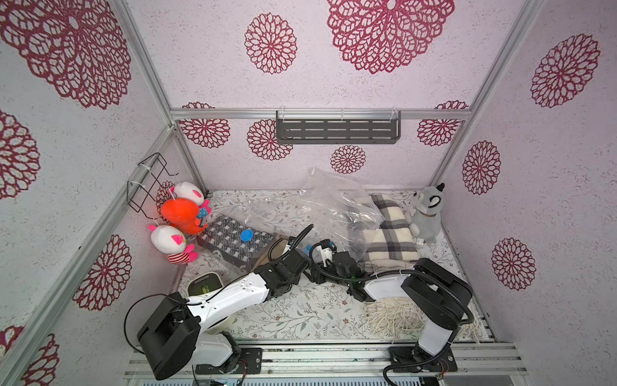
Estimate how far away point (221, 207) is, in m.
1.170
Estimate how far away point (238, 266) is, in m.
0.929
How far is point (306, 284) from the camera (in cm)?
92.3
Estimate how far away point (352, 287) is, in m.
0.712
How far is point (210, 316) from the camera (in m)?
0.456
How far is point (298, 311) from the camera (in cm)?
85.5
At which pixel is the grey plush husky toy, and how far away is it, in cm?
(421, 221), 98.7 cm
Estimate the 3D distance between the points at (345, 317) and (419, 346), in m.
0.257
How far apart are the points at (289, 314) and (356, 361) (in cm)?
26.3
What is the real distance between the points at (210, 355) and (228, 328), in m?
0.265
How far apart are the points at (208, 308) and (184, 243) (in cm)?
45.6
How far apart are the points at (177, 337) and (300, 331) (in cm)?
48.7
